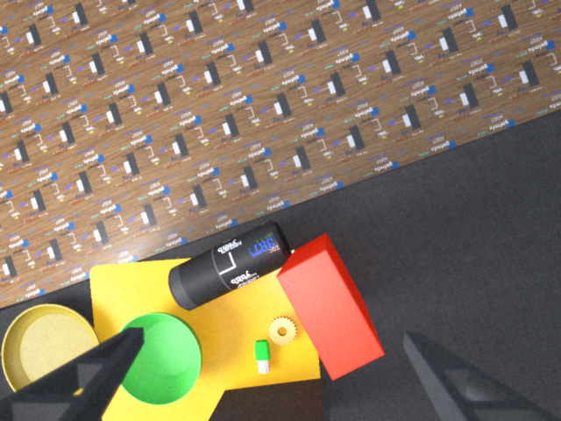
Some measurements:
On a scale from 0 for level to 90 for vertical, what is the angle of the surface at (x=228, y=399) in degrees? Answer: 90 degrees
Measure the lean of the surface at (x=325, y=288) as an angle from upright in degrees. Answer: 90 degrees
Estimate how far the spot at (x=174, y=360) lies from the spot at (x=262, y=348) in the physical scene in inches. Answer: 4 inches
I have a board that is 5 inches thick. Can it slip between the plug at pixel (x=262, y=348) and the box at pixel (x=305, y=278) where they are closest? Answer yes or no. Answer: no
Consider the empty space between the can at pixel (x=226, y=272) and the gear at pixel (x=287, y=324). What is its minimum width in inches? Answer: 2 inches
